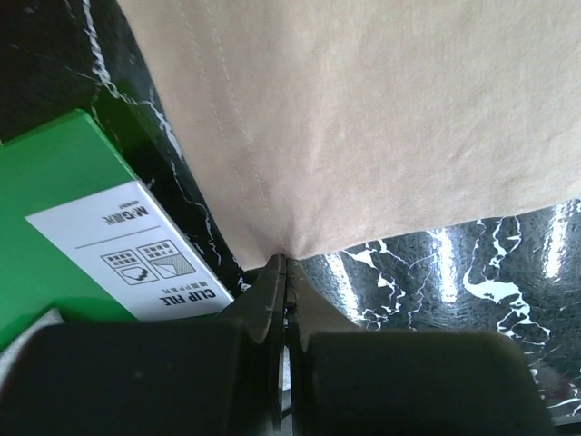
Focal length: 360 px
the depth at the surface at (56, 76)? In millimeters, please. From the lens, the surface at (56, 76) is about 106 millimetres away.
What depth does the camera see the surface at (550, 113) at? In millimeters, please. Relative to the camera, the surface at (550, 113) sits at a depth of 113 millimetres.
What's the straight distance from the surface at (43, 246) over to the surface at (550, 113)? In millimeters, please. The distance of the surface at (43, 246) from the surface at (550, 113) is about 189 millimetres.
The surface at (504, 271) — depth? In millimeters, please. From the viewpoint of this photo, the surface at (504, 271) is 162 millimetres away.
